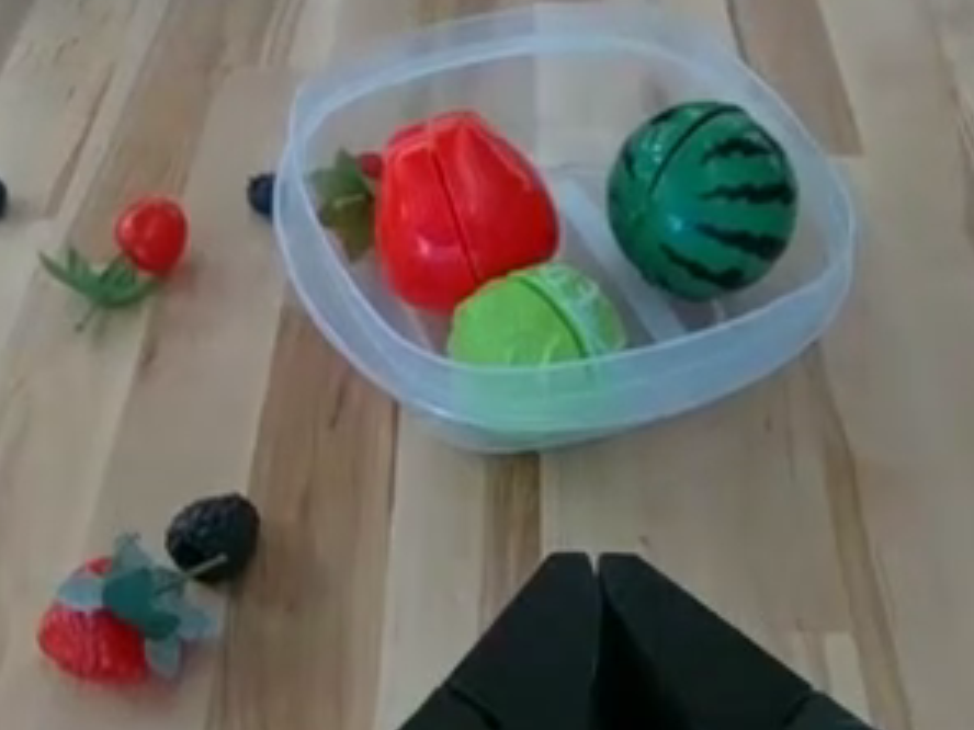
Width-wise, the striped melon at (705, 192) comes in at 60 millimeters.
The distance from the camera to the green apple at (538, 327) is 301 millimeters.
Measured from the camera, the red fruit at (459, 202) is 326 millimeters away.
